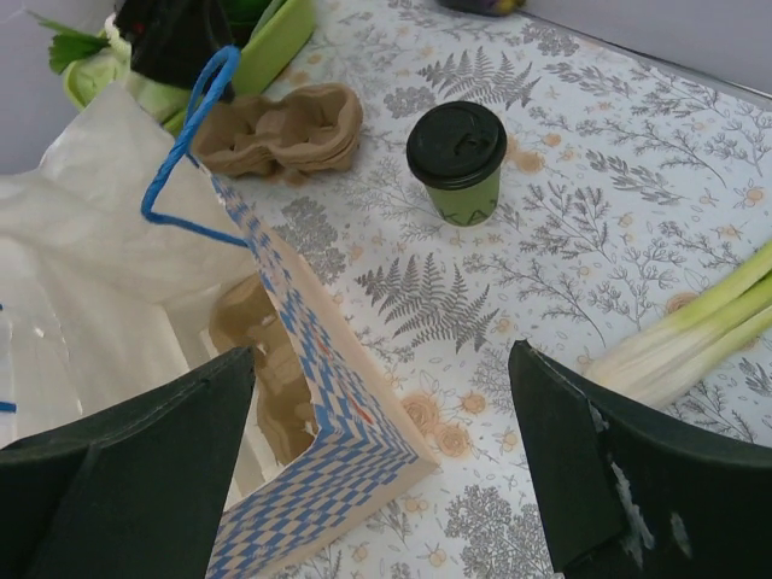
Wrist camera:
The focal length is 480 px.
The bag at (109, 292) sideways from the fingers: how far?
Left 0.243 metres
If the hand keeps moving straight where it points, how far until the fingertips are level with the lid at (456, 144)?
Roughly 0.290 metres
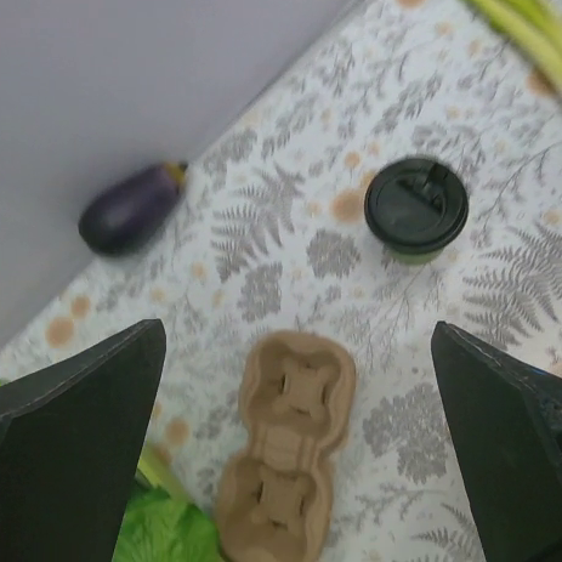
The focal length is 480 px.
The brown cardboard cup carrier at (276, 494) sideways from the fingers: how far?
Left 0.025 metres
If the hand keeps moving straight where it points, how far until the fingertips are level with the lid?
Roughly 0.234 metres
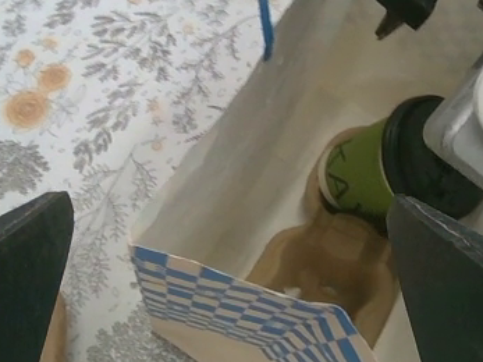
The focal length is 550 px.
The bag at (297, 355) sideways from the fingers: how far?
Right 0.030 metres
